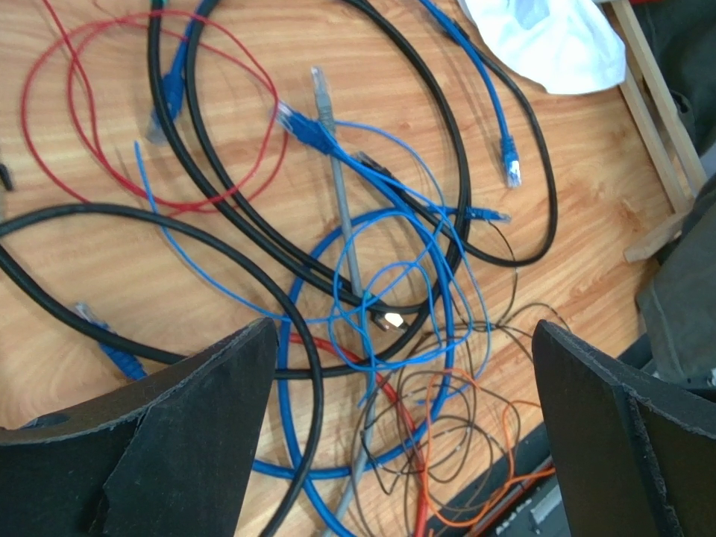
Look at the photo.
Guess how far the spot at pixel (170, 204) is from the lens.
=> 27.8 cm
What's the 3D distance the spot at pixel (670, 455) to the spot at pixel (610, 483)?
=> 2.5 cm
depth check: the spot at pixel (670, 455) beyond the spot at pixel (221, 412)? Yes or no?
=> no
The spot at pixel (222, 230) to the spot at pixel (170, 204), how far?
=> 3.2 cm
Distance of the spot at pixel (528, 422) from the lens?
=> 37.0 cm
